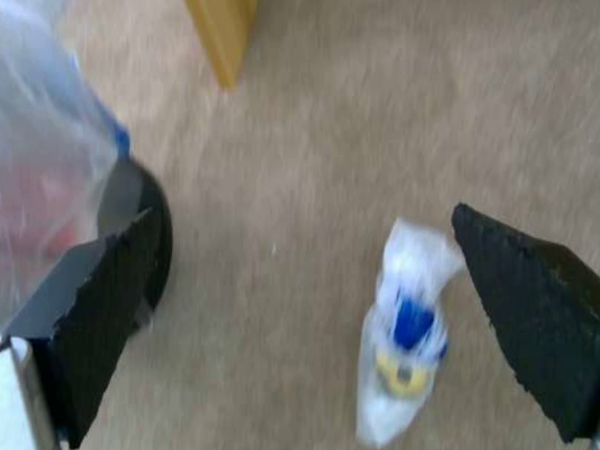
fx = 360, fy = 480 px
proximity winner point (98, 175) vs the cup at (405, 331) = point (98, 175)
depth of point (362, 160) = 50.3 cm
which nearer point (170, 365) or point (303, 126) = point (170, 365)
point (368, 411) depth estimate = 33.7 cm
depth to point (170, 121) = 65.2 cm
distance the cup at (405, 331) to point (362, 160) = 21.3 cm
